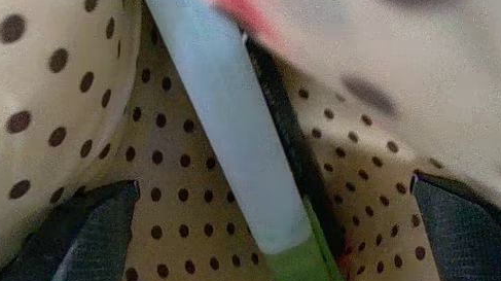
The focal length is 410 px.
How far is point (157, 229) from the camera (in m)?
0.12
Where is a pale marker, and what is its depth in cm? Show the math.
Location: (237, 150)
Edge pixels: (213, 149), (272, 122)
Size in the image = √((272 − 213)² + (149 − 122)²) = 65 px
Real size ≈ 1.7 cm
Distance from the camera = focal length × real size / size in the image = 410 × 1.7 / 65 = 10.7 cm
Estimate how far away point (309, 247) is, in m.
0.11
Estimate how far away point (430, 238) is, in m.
0.10
